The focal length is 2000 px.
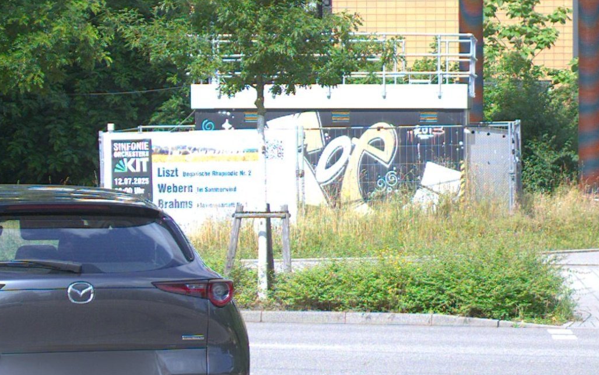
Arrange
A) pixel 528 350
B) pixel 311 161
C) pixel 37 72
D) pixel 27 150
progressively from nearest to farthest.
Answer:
pixel 528 350 < pixel 311 161 < pixel 37 72 < pixel 27 150

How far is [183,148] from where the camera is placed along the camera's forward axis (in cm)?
3365

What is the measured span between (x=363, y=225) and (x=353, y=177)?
7.98 feet

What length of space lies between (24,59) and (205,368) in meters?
27.7

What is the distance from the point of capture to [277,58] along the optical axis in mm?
23021

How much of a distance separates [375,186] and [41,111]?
10.4m

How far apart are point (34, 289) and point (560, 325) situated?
14.3 m

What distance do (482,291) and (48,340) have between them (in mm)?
14682

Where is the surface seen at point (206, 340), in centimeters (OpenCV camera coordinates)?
(-39, 65, 854)

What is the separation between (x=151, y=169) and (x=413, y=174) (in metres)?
4.43

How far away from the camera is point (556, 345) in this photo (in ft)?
64.8

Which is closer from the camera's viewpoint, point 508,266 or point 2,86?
point 508,266

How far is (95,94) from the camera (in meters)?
41.7

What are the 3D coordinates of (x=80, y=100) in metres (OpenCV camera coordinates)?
(-4.51, -1.77, 41.15)

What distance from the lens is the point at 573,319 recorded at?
22382 millimetres

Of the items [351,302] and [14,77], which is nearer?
[351,302]

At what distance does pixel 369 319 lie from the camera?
74.2 feet

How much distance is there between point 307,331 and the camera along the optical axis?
21464 millimetres

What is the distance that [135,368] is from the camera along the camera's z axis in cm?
854

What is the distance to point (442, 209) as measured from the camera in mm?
32845

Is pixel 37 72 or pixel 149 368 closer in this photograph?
pixel 149 368

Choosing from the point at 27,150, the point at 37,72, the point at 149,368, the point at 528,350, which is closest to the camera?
the point at 149,368

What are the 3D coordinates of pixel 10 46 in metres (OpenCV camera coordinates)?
(-5.17, -2.51, 35.87)
